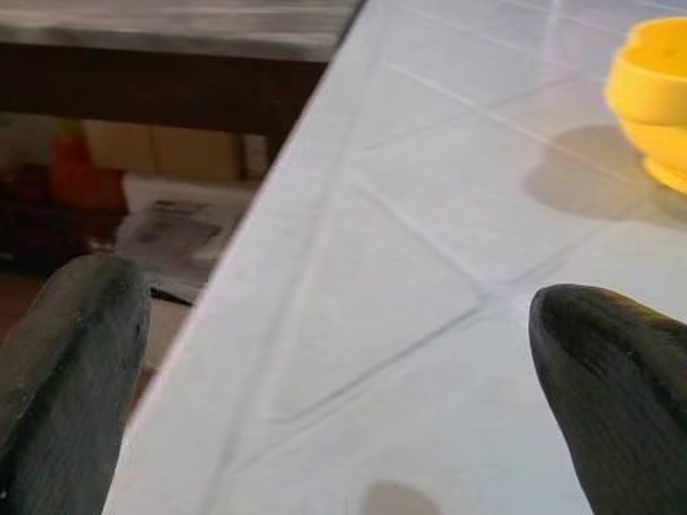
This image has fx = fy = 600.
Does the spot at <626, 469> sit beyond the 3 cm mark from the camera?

Yes.

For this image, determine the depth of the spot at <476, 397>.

Approximately 16.3 cm.

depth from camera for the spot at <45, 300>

Approximately 7.8 cm.

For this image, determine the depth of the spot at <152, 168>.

Approximately 112.4 cm.

